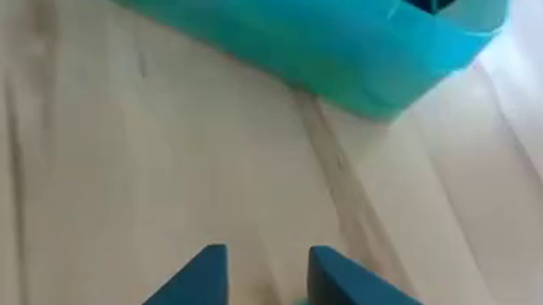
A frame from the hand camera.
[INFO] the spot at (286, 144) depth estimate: 9.0 in
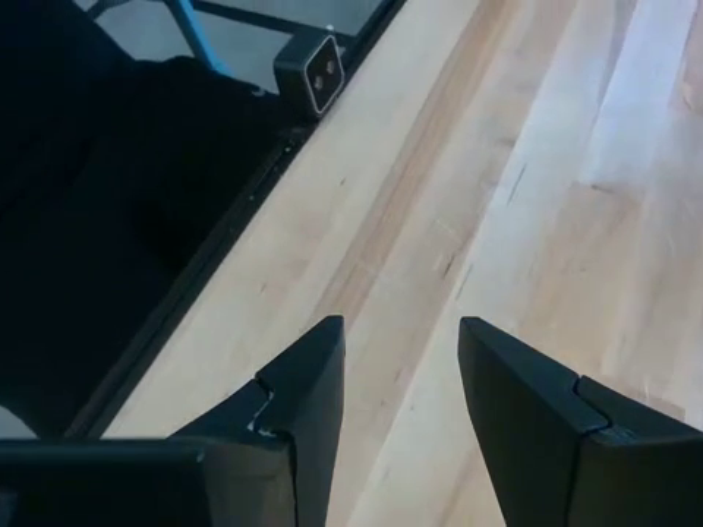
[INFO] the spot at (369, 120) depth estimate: 14.0 in
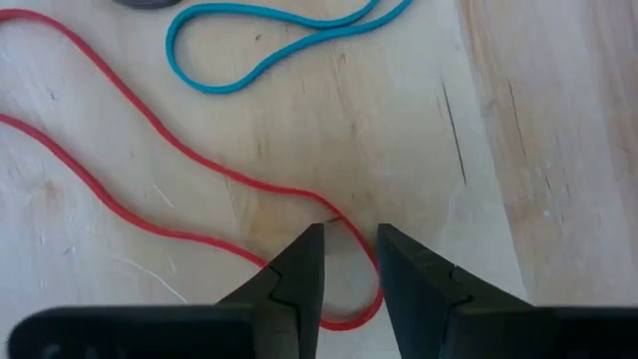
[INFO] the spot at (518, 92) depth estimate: 4.3 in
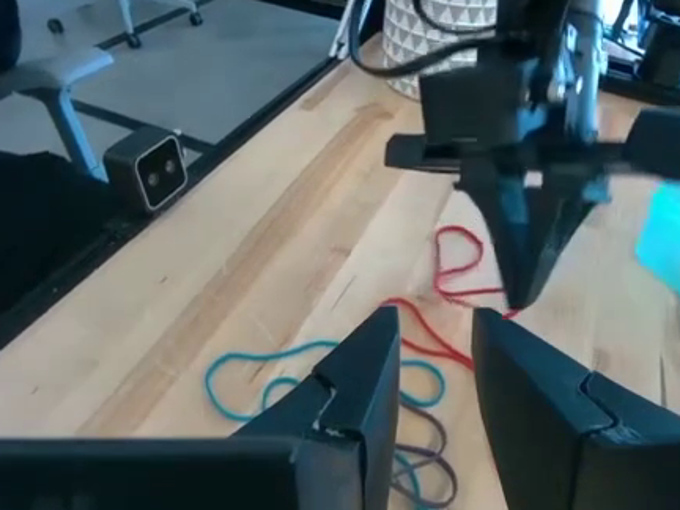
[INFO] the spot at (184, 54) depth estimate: 97.4 in
